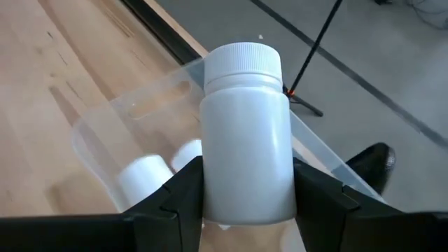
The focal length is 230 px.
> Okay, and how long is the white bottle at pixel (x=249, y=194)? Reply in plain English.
Around 70 millimetres long.
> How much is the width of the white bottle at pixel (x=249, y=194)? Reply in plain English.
36 millimetres, roughly.
